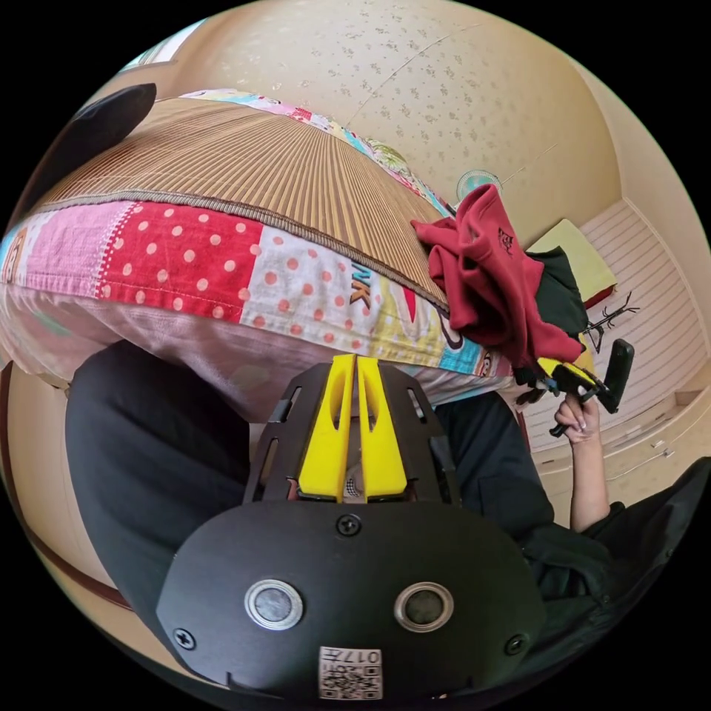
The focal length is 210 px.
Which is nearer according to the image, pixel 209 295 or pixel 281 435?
pixel 281 435

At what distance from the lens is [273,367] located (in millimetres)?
227

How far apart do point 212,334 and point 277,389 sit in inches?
5.23

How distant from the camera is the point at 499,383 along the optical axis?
50.6 centimetres

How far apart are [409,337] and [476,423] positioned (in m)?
0.377

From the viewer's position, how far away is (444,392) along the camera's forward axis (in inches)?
17.32

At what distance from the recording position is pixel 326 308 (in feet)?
0.634

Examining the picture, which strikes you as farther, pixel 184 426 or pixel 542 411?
pixel 542 411

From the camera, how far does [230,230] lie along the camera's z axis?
134 mm

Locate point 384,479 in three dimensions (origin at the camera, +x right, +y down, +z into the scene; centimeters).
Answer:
(0.9, 3.9, 6.4)

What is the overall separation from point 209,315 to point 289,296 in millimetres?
70

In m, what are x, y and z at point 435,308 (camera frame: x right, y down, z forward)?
(0.116, -0.083, 0.298)

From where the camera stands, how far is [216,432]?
0.192 metres

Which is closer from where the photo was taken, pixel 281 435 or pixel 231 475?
pixel 281 435

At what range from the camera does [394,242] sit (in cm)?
30.8

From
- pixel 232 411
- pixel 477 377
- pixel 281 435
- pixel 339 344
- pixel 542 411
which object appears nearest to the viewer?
pixel 281 435

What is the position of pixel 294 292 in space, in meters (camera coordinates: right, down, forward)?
(-0.057, -0.062, 0.172)

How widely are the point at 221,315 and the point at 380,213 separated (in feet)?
1.178

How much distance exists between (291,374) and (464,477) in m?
0.414

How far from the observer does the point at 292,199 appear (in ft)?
0.641

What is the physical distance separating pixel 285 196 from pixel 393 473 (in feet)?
0.926

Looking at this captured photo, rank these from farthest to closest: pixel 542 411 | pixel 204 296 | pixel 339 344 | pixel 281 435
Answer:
1. pixel 542 411
2. pixel 339 344
3. pixel 204 296
4. pixel 281 435

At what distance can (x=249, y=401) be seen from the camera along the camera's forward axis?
11.13 inches
